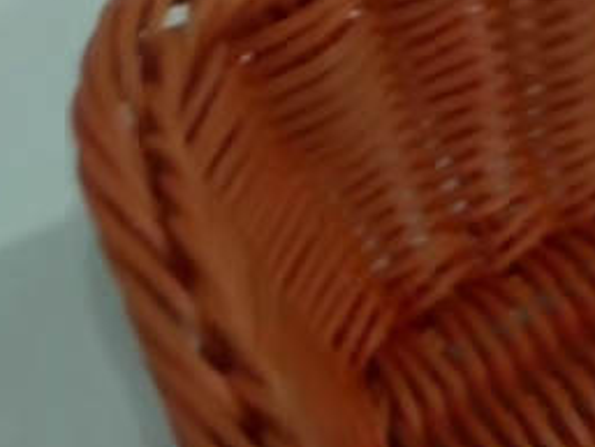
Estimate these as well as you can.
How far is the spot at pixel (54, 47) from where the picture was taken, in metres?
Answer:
0.448 metres
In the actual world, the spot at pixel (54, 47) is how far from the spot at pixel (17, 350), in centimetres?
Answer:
10.4 centimetres
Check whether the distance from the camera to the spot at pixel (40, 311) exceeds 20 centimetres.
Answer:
Yes
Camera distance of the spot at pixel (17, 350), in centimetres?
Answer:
40.0 centimetres
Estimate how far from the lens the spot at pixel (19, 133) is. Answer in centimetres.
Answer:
43.5 centimetres
